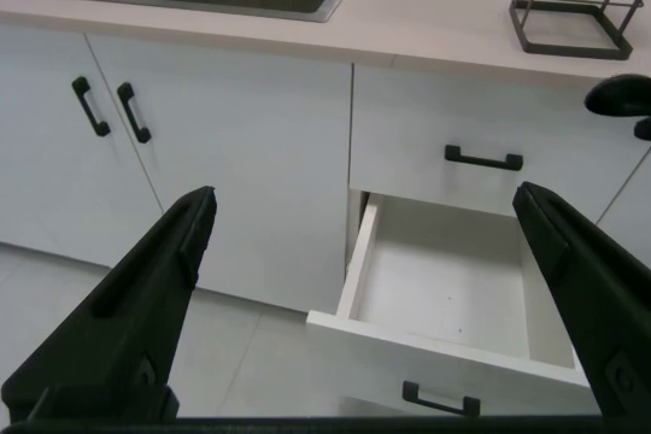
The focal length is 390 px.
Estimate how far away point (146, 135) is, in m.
0.637
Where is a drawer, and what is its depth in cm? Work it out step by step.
Position in the image: (422, 112)
Edges: (352, 130), (637, 163)
Span in the image = √((637 - 352)² + (163 - 130)²) = 287 px
Actual span ≈ 36.9 cm
Depth = focal length · actual span / span in the image = 390 · 36.9 / 287 = 50.1 cm
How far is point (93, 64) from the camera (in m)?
0.575
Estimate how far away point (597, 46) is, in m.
0.461
